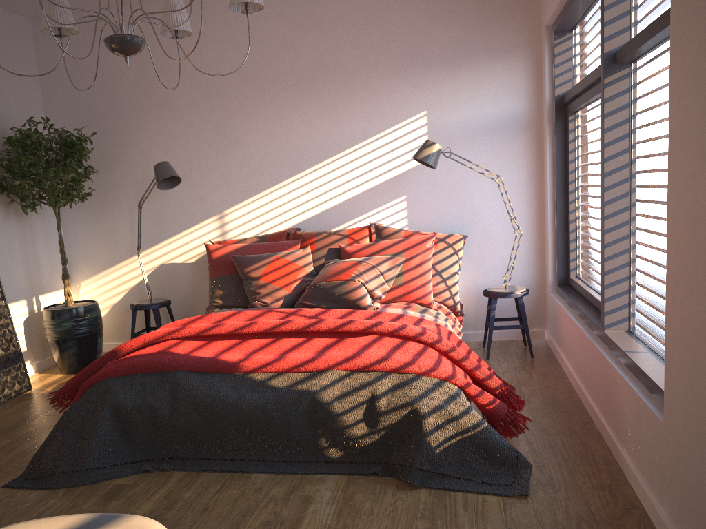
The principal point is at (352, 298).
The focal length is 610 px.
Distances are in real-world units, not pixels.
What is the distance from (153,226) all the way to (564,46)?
3.57 meters

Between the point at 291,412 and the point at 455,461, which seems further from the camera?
the point at 291,412

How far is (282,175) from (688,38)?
3646mm

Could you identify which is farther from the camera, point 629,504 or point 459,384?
point 459,384

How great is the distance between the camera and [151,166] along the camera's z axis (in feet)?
17.1

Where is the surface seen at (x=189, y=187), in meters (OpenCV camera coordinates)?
(-1.39, -0.94, 5.20)

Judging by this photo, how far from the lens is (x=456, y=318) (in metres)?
4.40

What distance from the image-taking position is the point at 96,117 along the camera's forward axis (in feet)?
17.1

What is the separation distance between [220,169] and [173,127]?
534 millimetres

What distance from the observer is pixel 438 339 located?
3.06 metres

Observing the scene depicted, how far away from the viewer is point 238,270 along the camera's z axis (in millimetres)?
4449

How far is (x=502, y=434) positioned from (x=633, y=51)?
6.01ft

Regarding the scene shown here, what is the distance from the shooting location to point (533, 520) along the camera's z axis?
233 cm

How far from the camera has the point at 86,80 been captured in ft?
17.0

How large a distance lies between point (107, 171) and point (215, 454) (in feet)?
10.8

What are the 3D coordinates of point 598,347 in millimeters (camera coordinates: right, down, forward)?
(1253, 253, 3121)

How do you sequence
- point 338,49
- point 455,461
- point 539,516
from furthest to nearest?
1. point 338,49
2. point 455,461
3. point 539,516

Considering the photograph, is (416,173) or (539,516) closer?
(539,516)

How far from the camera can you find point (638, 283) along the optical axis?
2.97 metres

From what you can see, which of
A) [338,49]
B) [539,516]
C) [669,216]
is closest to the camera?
[669,216]

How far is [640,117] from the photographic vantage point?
9.27 feet

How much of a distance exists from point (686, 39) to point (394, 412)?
5.88ft

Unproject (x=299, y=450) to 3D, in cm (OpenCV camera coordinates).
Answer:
(-26, 73, 292)
